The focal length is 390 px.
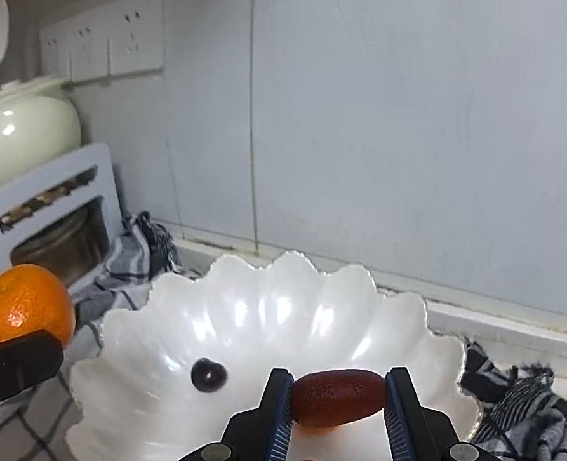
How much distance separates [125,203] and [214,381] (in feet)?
0.97

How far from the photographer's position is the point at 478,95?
256 mm

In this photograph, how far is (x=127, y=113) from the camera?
42.5 cm

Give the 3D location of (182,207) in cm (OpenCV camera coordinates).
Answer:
(-11.8, -2.8, 44.7)

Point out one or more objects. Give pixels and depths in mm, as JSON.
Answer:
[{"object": "reddish-brown date", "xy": [339, 396], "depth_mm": 106}, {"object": "bowl", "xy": [268, 314], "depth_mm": 354}, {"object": "dark grape", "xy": [209, 376], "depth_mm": 294}]

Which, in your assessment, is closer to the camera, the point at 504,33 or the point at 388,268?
the point at 504,33

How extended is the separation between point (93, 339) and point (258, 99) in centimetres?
28.0

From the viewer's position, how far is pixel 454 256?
320mm

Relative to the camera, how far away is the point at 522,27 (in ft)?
0.71

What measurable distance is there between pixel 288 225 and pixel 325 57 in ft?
0.55

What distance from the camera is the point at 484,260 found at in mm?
308

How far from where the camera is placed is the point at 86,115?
459mm

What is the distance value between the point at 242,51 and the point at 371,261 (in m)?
0.23

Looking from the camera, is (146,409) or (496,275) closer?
(146,409)

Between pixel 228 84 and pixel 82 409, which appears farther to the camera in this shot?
pixel 228 84

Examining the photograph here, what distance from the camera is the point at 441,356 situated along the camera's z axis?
10.37 inches

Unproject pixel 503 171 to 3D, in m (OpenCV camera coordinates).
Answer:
(0.170, -0.051, 0.269)

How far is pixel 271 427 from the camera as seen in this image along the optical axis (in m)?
0.08
